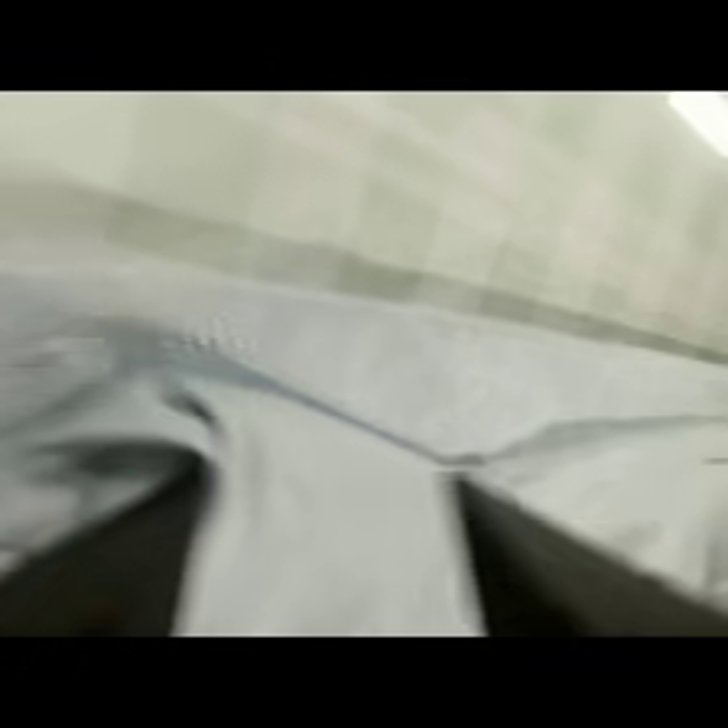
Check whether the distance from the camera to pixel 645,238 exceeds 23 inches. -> No
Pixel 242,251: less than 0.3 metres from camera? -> Yes
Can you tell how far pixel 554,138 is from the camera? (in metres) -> 0.298 metres or so.
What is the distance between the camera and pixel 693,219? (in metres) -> Approximately 0.396 metres.
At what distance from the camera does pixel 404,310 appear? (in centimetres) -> It's roughly 26.9 centimetres from the lens.
